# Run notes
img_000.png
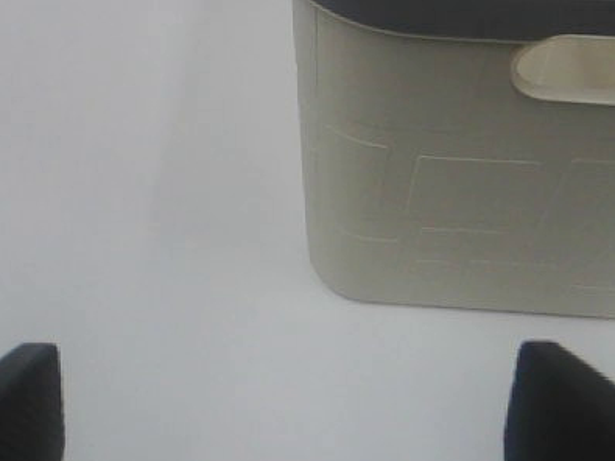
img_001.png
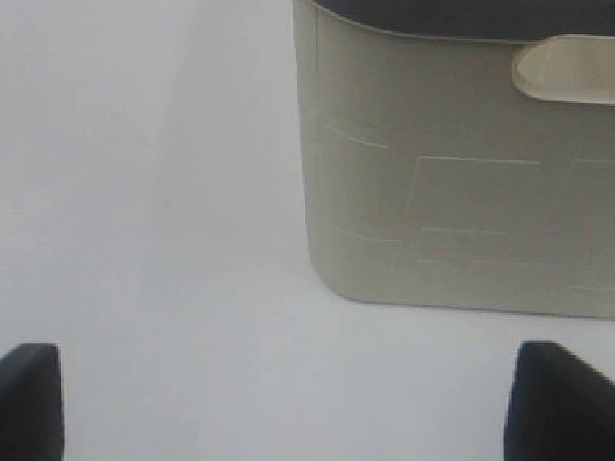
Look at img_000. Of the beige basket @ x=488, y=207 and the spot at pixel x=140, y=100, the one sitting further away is the spot at pixel x=140, y=100.
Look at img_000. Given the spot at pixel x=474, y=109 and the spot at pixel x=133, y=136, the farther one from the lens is the spot at pixel x=133, y=136.
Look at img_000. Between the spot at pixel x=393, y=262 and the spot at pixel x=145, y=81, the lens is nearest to the spot at pixel x=393, y=262.
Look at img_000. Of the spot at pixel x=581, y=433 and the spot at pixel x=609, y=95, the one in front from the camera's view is the spot at pixel x=581, y=433.
